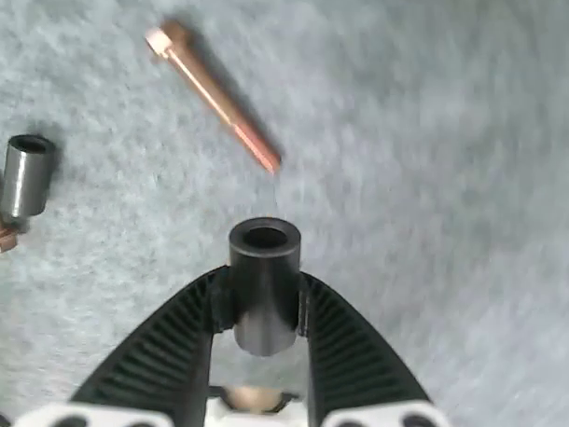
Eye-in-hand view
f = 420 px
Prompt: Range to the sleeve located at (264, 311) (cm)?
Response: Estimated at 11.8 cm.

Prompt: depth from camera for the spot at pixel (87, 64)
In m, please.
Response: The camera is 0.176 m from the spot at pixel (87, 64).

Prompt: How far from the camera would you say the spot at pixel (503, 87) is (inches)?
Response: The spot at pixel (503, 87) sits about 6.9 in away.

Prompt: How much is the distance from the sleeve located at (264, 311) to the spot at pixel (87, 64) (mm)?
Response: Close to 131 mm.

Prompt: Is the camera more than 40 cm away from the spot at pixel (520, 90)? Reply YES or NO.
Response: NO.

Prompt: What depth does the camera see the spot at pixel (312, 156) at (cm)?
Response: 19.3 cm.

